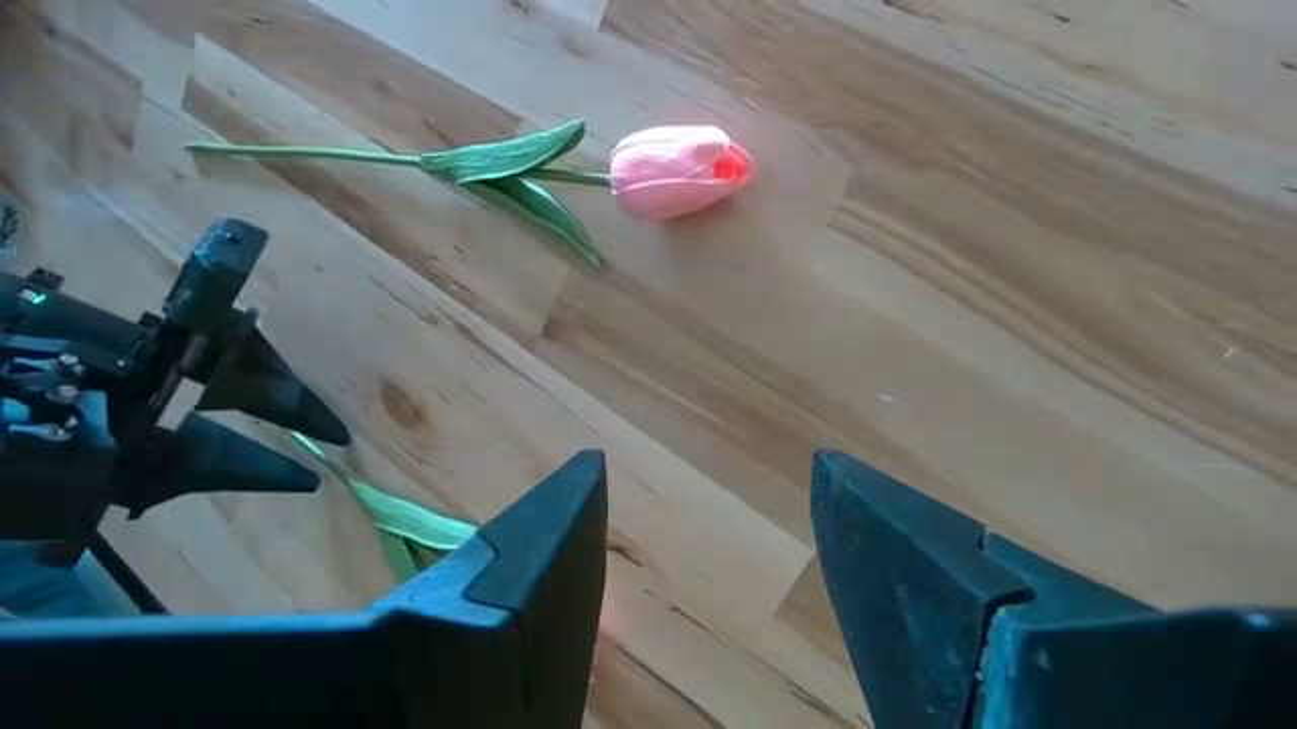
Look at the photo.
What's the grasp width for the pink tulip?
3.0 cm.
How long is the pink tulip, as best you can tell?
5.1 cm.
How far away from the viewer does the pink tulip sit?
22.1 cm.
